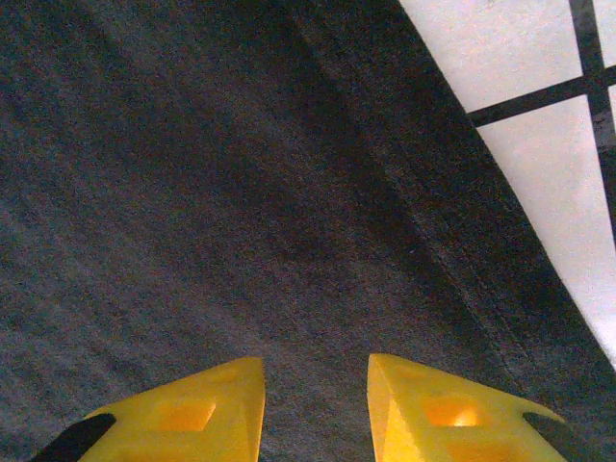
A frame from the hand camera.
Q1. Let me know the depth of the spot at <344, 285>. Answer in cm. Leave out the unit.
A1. 11.1

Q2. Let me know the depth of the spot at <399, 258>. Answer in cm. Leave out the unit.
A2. 10.3

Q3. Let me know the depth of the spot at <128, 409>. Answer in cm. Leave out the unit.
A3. 6.6

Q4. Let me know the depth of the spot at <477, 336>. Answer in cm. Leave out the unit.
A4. 10.2

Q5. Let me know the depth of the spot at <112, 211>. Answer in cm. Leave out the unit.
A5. 13.2

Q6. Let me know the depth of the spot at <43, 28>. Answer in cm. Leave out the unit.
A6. 12.2

